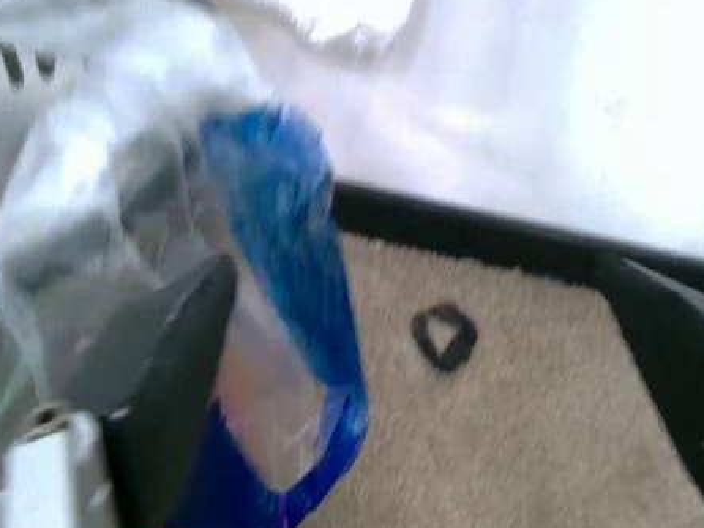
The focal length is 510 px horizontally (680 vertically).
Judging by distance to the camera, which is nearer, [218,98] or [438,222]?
[218,98]

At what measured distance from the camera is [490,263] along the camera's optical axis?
0.552 meters

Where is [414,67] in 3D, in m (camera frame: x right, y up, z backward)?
(0.058, 0.136, -0.472)

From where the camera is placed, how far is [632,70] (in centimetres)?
43.3

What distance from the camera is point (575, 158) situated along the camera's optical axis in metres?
0.481

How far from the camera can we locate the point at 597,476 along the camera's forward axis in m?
0.415

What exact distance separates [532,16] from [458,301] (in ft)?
0.700

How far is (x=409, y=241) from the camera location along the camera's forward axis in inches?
22.07

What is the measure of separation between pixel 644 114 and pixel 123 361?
0.482 metres

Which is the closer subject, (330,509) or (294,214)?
(294,214)

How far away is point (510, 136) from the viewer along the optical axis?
484 mm

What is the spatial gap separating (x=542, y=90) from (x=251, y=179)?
13.85 inches

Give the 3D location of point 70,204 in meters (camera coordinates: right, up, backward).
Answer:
(-0.078, 0.012, -0.143)

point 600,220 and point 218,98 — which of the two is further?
point 600,220

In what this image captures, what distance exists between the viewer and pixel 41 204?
0.460 ft

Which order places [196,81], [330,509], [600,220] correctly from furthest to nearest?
[600,220], [330,509], [196,81]

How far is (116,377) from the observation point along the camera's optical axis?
0.083 m

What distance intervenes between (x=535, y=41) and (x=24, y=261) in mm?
415

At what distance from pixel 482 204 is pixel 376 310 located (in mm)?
137

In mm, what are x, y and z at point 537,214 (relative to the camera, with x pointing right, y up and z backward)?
(190, 38, -518)

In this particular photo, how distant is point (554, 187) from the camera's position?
500 millimetres

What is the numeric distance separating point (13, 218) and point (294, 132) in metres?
0.093

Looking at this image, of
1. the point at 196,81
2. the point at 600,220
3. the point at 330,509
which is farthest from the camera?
the point at 600,220
